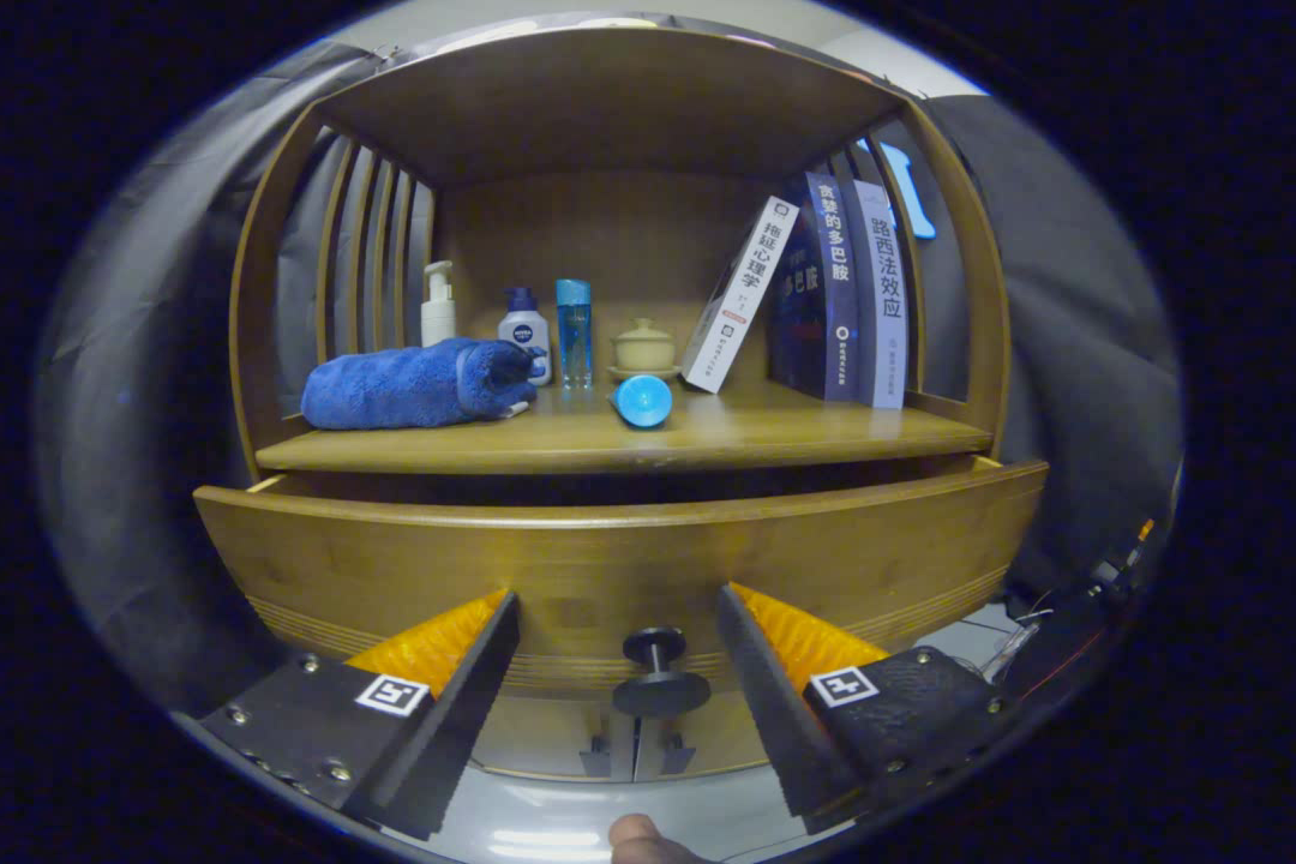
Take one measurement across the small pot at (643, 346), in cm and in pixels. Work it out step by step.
Real size ≈ 6.6 cm
Opposite edges: (613, 345), (673, 345)
Size in pixels = 673 − 613 = 60 px
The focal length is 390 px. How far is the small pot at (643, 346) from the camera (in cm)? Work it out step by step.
Distance from the camera = focal length × real size ÷ size in pixels = 390 × 6.6 ÷ 60 = 42.9 cm
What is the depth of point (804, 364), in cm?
37.1
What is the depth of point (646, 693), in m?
0.113
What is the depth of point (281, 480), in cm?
19.5
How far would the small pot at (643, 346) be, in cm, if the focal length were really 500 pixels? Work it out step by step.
Distance from the camera = focal length × real size ÷ size in pixels = 500 × 6.6 ÷ 60 = 55.0 cm
